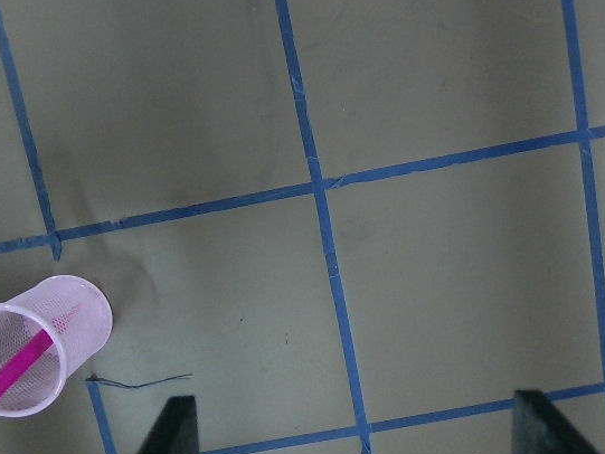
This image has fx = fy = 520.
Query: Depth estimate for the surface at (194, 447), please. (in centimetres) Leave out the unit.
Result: 14.4
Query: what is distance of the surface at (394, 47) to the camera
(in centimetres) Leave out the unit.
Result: 44.4
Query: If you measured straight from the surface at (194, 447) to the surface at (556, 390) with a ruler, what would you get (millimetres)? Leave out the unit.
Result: 454
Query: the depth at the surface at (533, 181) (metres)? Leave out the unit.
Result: 0.460
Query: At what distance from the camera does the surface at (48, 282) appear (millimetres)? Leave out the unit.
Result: 473
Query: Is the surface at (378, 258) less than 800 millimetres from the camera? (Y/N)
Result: Y
